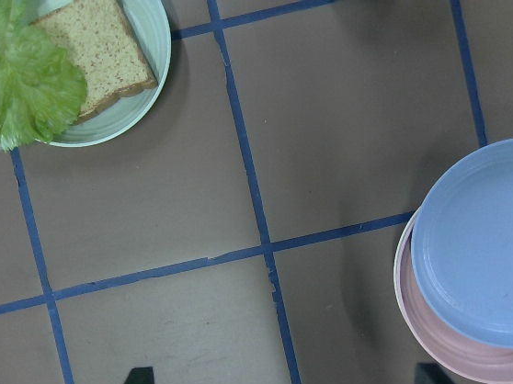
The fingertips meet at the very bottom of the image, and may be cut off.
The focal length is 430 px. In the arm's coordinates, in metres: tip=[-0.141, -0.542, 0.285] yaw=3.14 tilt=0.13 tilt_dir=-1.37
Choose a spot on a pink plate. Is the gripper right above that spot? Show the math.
Pink plate: pixel (478, 362)
Where the gripper would land: (270, 278)
Offset right in the picture ≈ 0.209 m
Offset up in the picture ≈ -0.088 m
Picture right, in the arm's axes = (cos(yaw), sin(yaw)) = (cos(3.14), sin(3.14)) = (-1.000, 0.002)
Picture up, in the arm's axes = (-sin(yaw), cos(yaw)) = (-0.002, -1.000)
Move = offset right · picture right + offset up · picture up = 0.209 · (-1.000, 0.002) + (-0.088) · (-0.002, -1.000) = (-0.209, 0.088) m
New position = tip + move = (-0.141, -0.542) + (-0.209, 0.088) = (-0.350, -0.454) m
Length of the move = √((-0.209)² + 0.088²) = 0.227 m
Lined up (within 0.02 m)? 0.227 ≥ 0.02, so no
